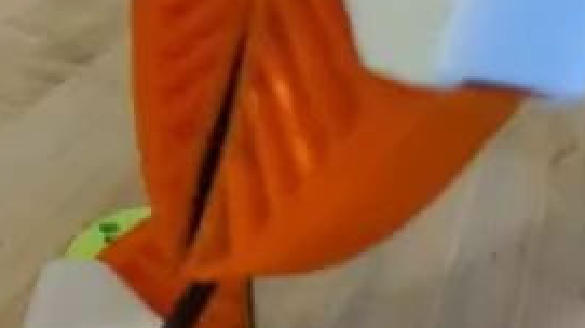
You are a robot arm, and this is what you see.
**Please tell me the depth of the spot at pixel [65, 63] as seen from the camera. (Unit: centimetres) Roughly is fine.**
Close to 55 centimetres.

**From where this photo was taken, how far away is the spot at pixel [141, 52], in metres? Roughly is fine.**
Close to 0.17 metres.

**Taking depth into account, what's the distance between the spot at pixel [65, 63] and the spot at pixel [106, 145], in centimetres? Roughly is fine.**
Around 10 centimetres, point to point.

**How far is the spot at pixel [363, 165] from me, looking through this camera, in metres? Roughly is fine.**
Close to 0.12 metres.

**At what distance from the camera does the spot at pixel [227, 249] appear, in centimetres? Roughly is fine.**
Close to 15 centimetres.

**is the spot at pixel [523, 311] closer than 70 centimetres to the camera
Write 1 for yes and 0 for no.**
1

